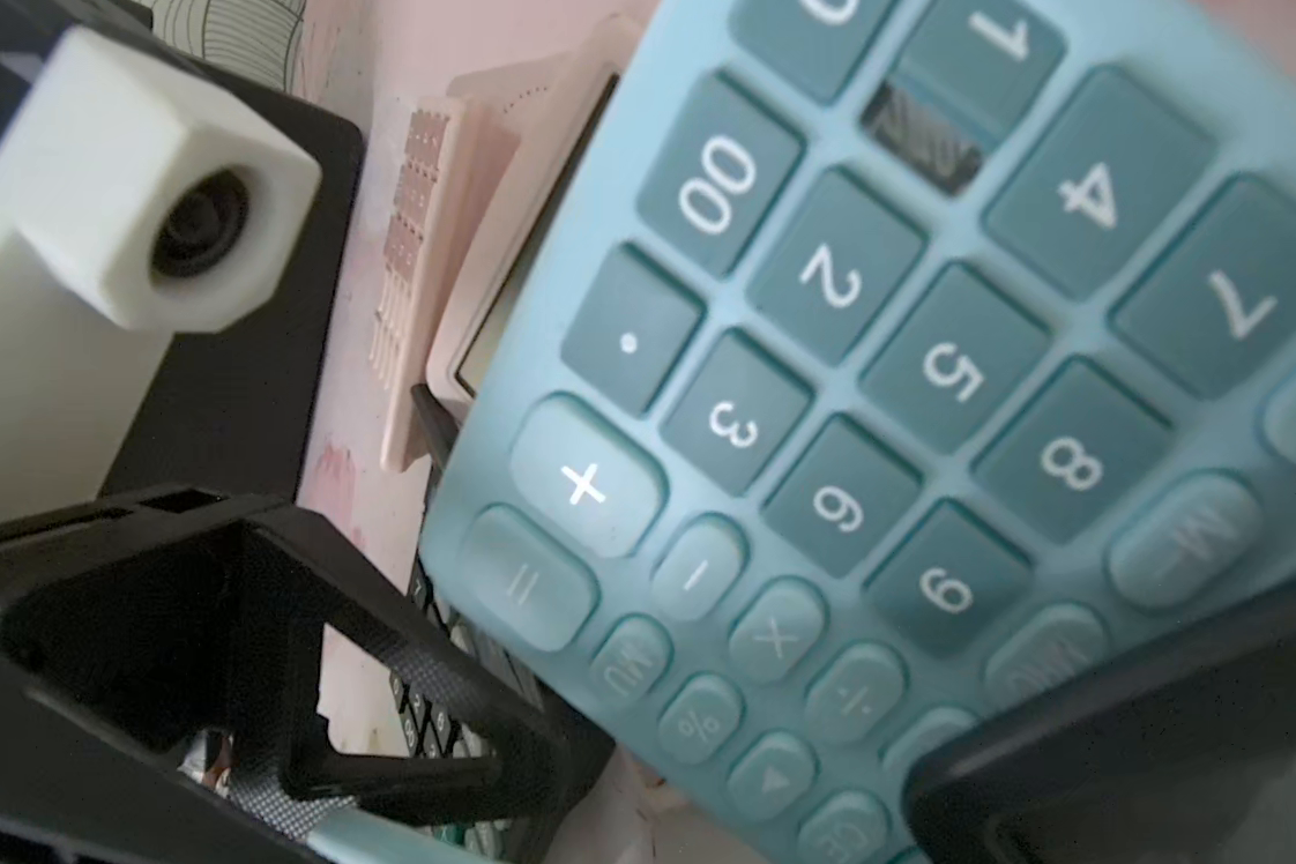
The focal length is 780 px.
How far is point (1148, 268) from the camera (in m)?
0.081
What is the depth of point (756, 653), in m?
0.115
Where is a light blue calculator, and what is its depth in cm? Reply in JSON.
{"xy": [997, 332], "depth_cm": 8.7}
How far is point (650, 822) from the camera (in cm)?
21.3
